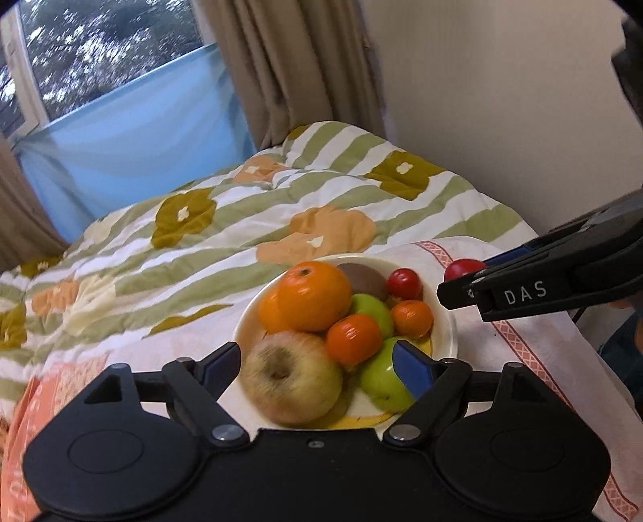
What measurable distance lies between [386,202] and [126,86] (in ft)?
4.130

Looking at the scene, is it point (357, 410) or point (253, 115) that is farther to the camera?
point (253, 115)

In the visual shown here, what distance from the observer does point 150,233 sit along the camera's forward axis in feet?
2.877

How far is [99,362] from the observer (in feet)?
1.066

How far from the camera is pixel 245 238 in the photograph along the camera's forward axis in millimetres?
757

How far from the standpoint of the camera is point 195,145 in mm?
1245

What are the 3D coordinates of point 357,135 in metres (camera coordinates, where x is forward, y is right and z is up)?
(0.958, 0.147, 0.502)

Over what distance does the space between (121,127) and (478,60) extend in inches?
57.17

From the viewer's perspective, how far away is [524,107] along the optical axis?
1.844 feet

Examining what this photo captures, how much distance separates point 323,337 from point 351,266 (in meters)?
0.101

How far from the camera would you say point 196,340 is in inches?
12.66

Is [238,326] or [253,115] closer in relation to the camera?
[238,326]

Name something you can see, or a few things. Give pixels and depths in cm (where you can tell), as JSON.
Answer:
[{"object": "small tomato", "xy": [404, 281], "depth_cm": 26.0}, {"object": "wall", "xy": [502, 100], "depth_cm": 62.1}, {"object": "yellow-red apple", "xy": [291, 382], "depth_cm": 19.5}, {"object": "small mandarin", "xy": [354, 339], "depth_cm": 19.9}, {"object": "cream bowl", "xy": [446, 321], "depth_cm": 23.7}, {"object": "red tomato", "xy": [462, 268]}]

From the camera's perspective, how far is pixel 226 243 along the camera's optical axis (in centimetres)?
76.2

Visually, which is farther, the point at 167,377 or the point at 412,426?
the point at 167,377

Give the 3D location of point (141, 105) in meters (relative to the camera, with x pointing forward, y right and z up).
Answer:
(1.026, -0.799, 0.797)

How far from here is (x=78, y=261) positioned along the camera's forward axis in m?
0.928

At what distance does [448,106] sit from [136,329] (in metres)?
1.188
